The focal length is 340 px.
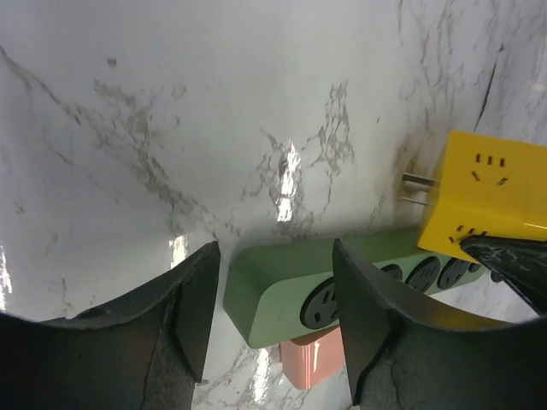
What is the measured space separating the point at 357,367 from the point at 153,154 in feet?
0.359

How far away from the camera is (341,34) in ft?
0.548

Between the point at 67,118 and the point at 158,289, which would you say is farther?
the point at 67,118

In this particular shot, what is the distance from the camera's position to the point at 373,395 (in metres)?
0.084

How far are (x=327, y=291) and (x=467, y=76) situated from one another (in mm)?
184

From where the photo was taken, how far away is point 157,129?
0.135 meters

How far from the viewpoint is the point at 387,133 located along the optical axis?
0.692 feet

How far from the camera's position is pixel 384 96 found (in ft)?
0.649

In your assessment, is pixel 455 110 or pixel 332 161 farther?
pixel 455 110

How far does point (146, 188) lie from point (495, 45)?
0.857 ft

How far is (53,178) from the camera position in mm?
121

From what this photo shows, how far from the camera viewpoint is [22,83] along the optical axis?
10.7 cm

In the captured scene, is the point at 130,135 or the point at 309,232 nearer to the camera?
the point at 130,135

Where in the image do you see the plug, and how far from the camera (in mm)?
[483,192], 181 mm

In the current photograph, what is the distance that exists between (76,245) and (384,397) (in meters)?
0.123

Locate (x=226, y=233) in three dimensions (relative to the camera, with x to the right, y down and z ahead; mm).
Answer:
(-26, 14, 171)

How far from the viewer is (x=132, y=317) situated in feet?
0.225

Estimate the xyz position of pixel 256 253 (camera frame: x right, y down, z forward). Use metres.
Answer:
(-0.011, 0.025, 0.178)
